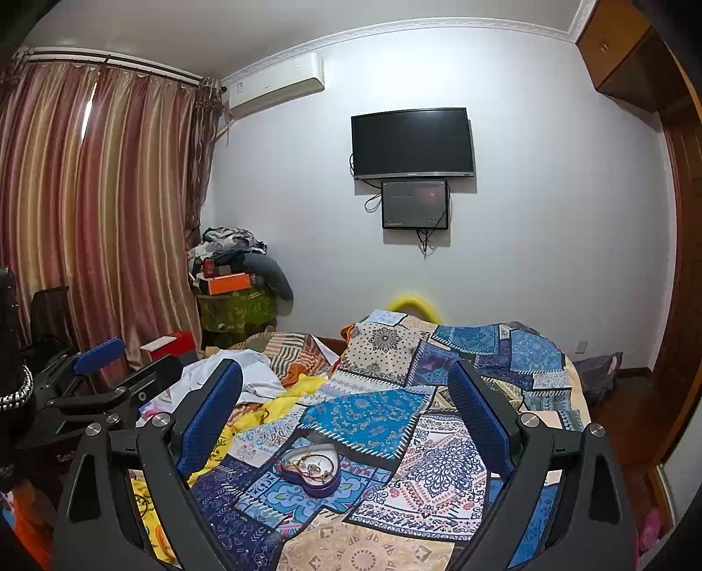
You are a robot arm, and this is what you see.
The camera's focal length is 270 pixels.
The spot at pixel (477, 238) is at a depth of 1.445 metres.
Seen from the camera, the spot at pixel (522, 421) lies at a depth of 0.071 metres.
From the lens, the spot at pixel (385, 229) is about 1.657 metres away.
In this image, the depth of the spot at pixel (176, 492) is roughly 0.046 metres.
